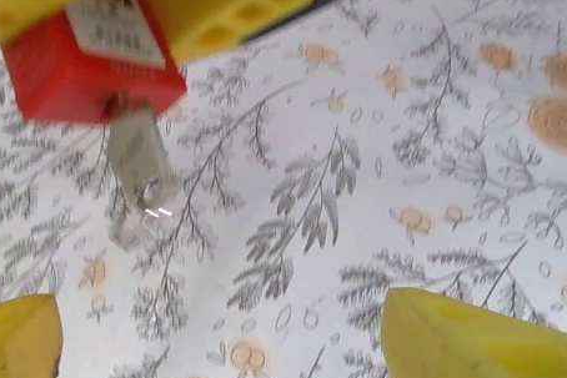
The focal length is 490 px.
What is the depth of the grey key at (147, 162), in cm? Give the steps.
Real size: about 1.2 cm
Edge pixels: (115, 174), (167, 156)
Size in the image = sqrt((167 - 115)^2 + (174 - 156)^2) = 55 px
Depth = focal length * real size / size in the image = 490 * 1.2 / 55 = 10.7 cm
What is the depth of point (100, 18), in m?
0.112
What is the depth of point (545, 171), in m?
0.238
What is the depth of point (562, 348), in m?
0.068
